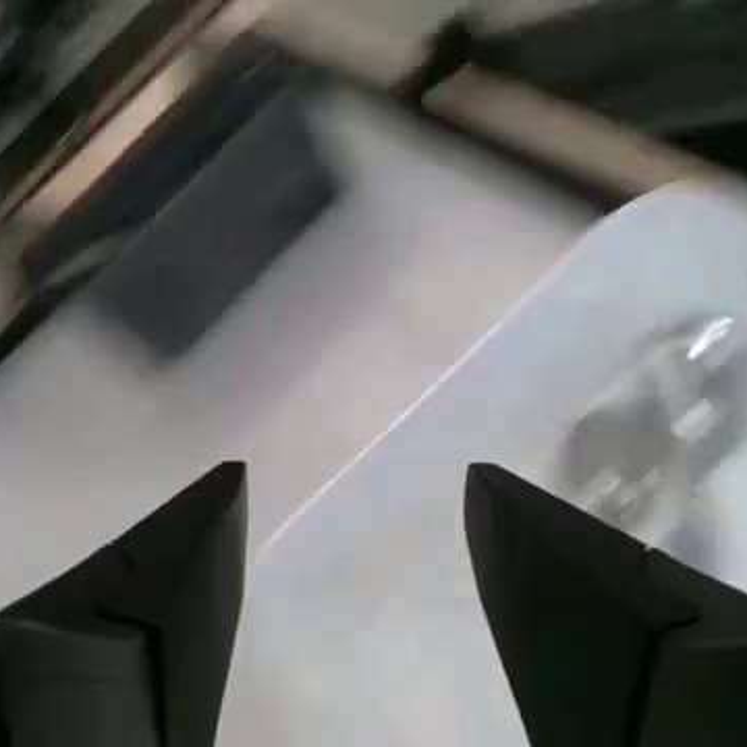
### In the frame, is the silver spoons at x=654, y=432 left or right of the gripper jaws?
right

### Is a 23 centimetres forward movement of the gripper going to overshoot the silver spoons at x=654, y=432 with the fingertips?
Yes.

